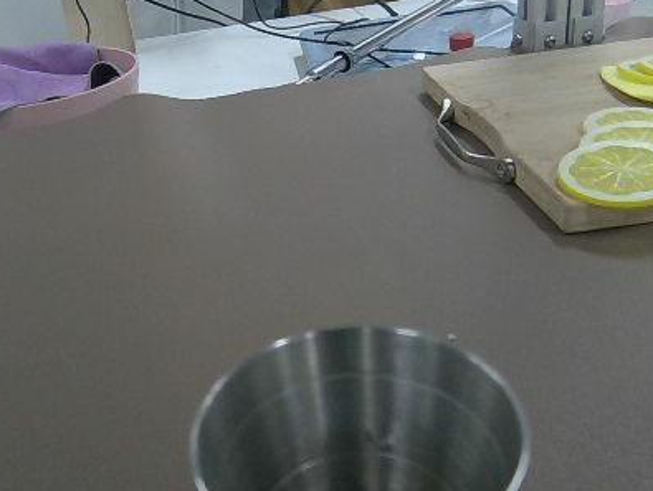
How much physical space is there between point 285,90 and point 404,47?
360 mm

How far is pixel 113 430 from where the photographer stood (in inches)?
11.14

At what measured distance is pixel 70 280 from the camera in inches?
14.98

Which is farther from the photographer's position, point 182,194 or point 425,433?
point 182,194

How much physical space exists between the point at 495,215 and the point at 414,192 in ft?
0.166

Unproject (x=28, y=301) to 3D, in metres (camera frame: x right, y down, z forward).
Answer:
(-0.145, 0.027, 0.366)

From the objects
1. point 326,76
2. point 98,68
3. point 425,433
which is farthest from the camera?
point 326,76

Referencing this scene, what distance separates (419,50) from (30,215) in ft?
1.936

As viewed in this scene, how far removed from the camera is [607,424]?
271 millimetres

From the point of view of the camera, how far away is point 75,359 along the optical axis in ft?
1.057

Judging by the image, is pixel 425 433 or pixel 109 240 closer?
pixel 425 433

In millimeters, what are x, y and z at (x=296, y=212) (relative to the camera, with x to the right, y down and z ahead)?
(-17, -18, 427)

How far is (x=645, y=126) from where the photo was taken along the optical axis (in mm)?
424

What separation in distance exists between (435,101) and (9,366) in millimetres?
357

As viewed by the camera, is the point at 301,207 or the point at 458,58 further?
the point at 458,58

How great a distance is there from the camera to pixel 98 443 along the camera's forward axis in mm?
277

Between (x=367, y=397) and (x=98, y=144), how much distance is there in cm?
45.2

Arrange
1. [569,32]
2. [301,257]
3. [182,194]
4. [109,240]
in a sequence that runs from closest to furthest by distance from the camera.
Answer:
1. [301,257]
2. [109,240]
3. [182,194]
4. [569,32]

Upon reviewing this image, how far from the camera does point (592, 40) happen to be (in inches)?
24.88

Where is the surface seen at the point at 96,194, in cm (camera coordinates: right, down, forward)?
(-14.3, -3.2, 47.0)

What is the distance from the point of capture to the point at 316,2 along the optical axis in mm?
1289

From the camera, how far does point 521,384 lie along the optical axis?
0.956 ft

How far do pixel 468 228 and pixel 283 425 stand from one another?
0.277 meters
